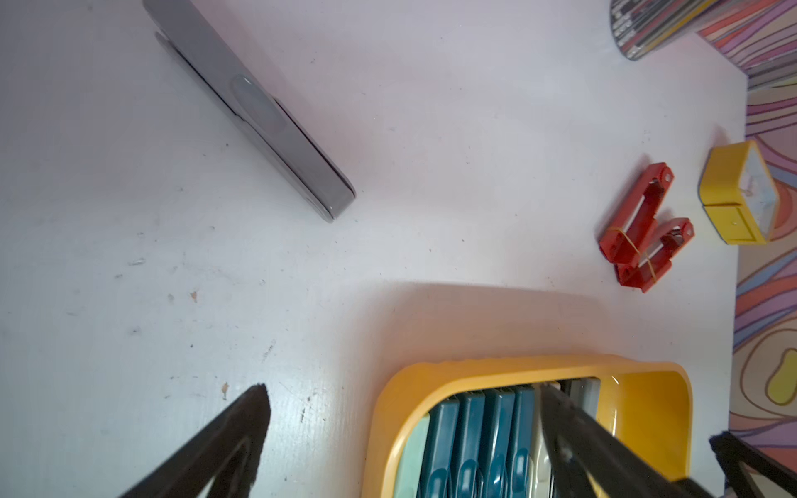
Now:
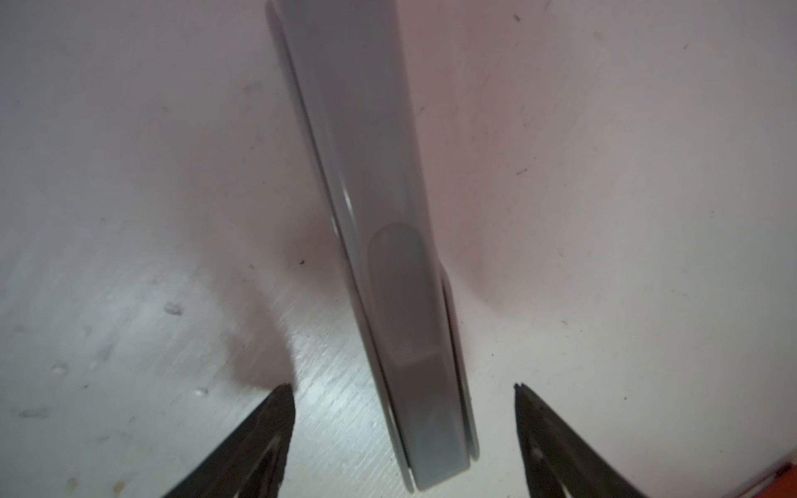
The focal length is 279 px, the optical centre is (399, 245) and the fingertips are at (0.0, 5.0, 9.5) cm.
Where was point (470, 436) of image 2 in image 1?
[347, 183]
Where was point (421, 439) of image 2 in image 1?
[319, 184]
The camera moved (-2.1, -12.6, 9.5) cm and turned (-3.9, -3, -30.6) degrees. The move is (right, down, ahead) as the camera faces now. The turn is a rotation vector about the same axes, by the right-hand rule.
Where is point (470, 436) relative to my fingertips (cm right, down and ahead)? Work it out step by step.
In image 1: (347, 183)
Lens distortion: small
Without the rotation = (347, 183) rotated by (3.9, 3, 30.6) degrees = (405, 150)
Disparity in y = 150 - 436 = -286 px
Pixels from centre = 150 - 245 = -95 px
Depth = (focal length × move down - pixels from centre × move ahead) / disparity = (279 × (-12.6) - (-95) × 9.5) / (-286) = (-3515.4 - (-902.5)) / (-286) = -2612.9 / (-286) = 9.1 cm
Right of the camera ≈ 2.4 cm
Down from the camera ≈ 5.9 cm
From the fingertips = (right, down, depth) - fingertips = (2.4, 5.9, 9.1) - (0.0, 5.0, 9.5) = (2.4, 0.9, -0.4) cm
Would closing now pinch that exact spot? maybe
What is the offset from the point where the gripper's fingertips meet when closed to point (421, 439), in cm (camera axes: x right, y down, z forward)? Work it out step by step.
In image 1: (319, 184)
Lens distortion: small
Without the rotation = (319, 184) rotated by (3.9, 3, 30.6) degrees = (380, 136)
Disparity in y = 136 - 439 = -303 px
Pixels from centre = 136 - 245 = -109 px
Depth = (focal length × move down - pixels from centre × move ahead) / disparity = (279 × (-12.6) - (-109) × 9.5) / (-303) = (-3515.4 - (-1035.5)) / (-303) = -2479.9 / (-303) = 8.2 cm
Right of the camera ≈ 0.6 cm
Down from the camera ≈ 5.4 cm
From the fingertips = (right, down, depth) - fingertips = (0.6, 5.4, 8.2) - (0.0, 5.0, 9.5) = (0.6, 0.4, -1.3) cm
Would closing now pinch that exact spot? yes
